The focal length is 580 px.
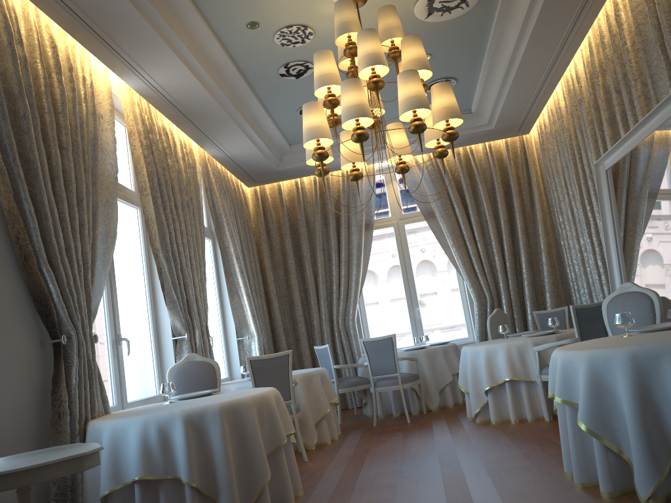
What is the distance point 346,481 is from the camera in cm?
471

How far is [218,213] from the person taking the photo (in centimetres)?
864

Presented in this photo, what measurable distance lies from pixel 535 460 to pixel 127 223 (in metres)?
5.01

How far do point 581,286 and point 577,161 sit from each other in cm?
199

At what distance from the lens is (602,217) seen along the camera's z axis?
6419 mm

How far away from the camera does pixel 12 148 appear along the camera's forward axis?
4.05m

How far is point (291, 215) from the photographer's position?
1043 cm

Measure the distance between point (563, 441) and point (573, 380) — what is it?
1.77 ft

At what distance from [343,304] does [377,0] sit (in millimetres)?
5287

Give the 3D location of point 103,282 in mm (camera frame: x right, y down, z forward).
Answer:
(-1997, 268, 4996)

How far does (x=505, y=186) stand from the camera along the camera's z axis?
32.8ft

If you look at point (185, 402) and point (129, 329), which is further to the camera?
point (129, 329)

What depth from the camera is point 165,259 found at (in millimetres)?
6466

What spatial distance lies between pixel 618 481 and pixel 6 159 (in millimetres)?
4458

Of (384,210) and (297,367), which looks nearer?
(297,367)

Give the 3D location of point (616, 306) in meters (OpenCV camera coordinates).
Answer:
(2.38, 0.47, 4.92)

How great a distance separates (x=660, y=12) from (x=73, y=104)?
16.8 feet

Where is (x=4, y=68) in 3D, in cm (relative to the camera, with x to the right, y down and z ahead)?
(-241, -134, 424)

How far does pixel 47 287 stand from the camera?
13.7 feet

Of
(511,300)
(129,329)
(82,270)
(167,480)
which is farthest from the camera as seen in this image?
(511,300)

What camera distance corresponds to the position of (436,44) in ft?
22.2

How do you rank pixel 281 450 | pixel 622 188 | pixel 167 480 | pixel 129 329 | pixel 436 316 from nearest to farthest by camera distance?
1. pixel 167 480
2. pixel 281 450
3. pixel 622 188
4. pixel 129 329
5. pixel 436 316

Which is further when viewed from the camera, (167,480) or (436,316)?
(436,316)
